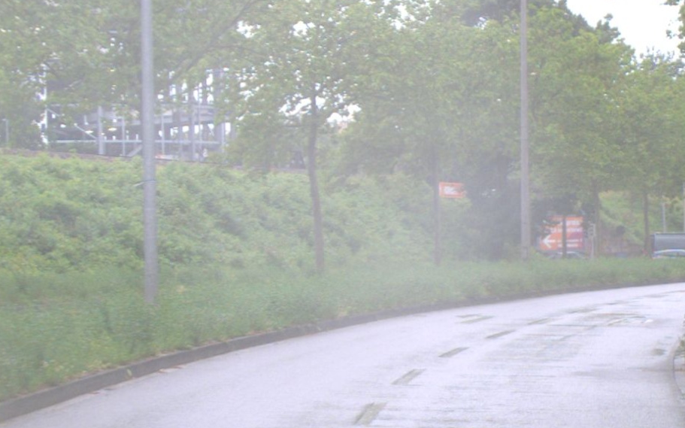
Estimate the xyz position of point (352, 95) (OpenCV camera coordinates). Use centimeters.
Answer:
(29, -352, 7774)

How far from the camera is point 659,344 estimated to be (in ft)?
138

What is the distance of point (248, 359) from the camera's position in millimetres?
31048

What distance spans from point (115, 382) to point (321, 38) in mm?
41833

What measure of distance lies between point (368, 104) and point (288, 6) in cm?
1077

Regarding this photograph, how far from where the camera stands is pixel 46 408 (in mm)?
22426

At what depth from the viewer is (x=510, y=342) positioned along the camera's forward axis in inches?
1663

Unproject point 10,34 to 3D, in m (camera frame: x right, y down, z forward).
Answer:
(-7.06, -3.79, 54.92)

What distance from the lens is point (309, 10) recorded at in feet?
221

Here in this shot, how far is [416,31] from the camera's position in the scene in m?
80.2

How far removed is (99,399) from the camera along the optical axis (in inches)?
936

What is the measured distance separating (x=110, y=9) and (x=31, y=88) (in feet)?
37.9

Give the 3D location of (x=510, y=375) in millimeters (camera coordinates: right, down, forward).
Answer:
(2756, 2631, 42227)

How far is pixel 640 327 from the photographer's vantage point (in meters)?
42.0

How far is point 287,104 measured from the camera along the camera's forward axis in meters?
77.3

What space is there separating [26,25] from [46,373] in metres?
33.0
